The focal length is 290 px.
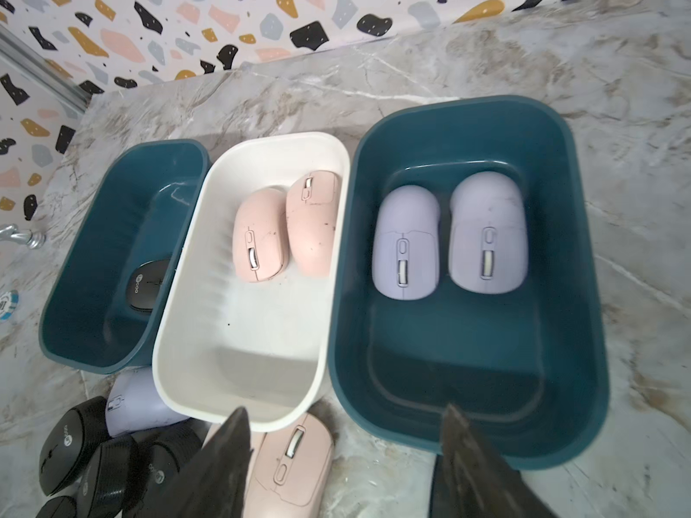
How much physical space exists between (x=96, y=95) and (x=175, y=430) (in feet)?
2.107

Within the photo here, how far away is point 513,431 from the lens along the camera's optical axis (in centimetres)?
20.2

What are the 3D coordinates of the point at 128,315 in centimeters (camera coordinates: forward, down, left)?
(35.7, 6.5, 26.7)

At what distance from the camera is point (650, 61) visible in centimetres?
27.1

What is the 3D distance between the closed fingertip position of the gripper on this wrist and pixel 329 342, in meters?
0.113

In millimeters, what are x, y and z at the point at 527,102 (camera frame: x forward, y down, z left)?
(222, -112, -140)

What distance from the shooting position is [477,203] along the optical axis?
0.775ft

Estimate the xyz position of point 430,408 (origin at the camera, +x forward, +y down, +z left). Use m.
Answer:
(0.228, 0.109, -0.067)

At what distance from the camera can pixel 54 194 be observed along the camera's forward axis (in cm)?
50.8

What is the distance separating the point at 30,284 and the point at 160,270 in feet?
0.973

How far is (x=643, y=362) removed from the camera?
0.670 feet

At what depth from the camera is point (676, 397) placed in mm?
194

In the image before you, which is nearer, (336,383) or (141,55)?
(336,383)

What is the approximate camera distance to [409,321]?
0.840 ft

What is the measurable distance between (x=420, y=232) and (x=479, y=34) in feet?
0.865

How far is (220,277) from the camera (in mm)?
318

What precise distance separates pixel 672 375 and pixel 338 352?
0.229 meters

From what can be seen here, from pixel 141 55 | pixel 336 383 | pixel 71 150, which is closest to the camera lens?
pixel 336 383

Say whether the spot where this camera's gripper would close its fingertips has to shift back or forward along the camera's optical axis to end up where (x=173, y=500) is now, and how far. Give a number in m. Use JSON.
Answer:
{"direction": "back", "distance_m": 0.034}

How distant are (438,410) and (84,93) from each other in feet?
2.733

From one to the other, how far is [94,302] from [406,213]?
381 millimetres

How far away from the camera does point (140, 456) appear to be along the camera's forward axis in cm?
26.6

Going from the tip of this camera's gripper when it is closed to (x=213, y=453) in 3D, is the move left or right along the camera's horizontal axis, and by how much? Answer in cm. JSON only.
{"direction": "left", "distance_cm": 3.5}

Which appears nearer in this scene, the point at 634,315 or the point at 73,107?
the point at 634,315

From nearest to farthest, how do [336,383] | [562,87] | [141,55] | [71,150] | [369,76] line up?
1. [336,383]
2. [562,87]
3. [369,76]
4. [141,55]
5. [71,150]

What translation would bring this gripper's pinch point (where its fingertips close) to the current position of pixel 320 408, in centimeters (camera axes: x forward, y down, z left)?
(16.5, 7.4, 2.3)

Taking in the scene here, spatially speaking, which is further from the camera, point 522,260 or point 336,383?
point 522,260
